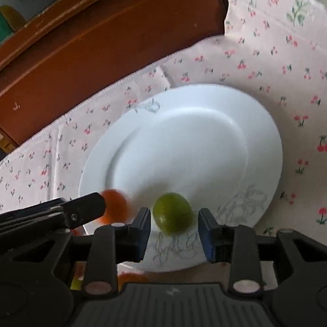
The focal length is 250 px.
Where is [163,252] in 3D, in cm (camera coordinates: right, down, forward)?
(0.0, 6.8, 18.5)

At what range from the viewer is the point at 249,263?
0.223 feet

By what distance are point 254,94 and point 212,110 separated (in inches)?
2.02

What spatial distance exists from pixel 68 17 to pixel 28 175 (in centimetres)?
23.9

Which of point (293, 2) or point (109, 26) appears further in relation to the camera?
point (109, 26)

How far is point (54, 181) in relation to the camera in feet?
1.024

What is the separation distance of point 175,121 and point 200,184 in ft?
0.295

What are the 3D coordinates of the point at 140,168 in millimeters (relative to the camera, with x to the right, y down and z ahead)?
(-24, 5, 255)

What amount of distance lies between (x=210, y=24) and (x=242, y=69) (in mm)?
110

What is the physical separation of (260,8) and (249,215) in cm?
24.1

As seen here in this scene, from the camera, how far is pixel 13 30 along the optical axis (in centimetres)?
26.5

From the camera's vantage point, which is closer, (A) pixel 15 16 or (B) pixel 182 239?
(B) pixel 182 239

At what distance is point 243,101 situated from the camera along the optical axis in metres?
0.235

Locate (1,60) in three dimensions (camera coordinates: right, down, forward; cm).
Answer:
(-23.6, -14.6, 28.5)

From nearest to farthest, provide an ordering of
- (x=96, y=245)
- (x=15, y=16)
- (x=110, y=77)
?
1. (x=96, y=245)
2. (x=15, y=16)
3. (x=110, y=77)

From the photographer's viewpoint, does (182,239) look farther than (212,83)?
No

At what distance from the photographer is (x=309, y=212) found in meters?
0.161

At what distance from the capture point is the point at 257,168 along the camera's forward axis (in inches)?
7.55

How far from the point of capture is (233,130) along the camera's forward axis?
0.762 ft

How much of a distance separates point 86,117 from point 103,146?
103mm

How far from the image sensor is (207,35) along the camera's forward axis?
35.1 centimetres

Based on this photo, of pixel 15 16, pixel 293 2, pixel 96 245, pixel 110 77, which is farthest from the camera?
pixel 110 77

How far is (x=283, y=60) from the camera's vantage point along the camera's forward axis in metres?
0.253
